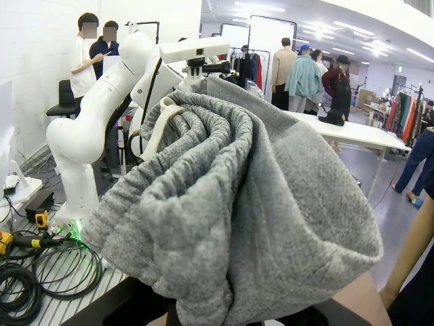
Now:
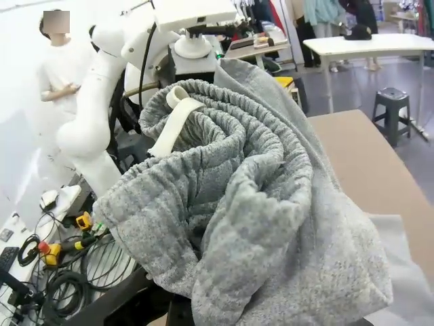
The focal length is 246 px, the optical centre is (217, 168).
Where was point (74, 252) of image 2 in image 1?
[27, 249]
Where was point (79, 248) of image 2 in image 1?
[34, 246]
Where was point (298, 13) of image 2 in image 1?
[280, 80]
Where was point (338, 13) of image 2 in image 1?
[317, 91]
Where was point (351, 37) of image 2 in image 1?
[325, 119]
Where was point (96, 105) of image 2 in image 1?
[100, 115]
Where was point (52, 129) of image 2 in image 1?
[18, 109]
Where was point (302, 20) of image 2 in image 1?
[281, 88]
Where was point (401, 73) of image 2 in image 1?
[357, 159]
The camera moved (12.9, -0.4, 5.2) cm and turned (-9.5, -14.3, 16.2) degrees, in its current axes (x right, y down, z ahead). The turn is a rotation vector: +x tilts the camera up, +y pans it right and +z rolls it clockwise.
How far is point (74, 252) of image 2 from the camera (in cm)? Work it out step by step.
Match in image 1: (27, 249)
Lens distortion: too large to triangulate
Depth by eye ≈ 73.2 cm
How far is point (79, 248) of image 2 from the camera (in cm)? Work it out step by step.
Match in image 1: (34, 246)
Lens distortion: too large to triangulate
Depth by eye ≈ 69.8 cm
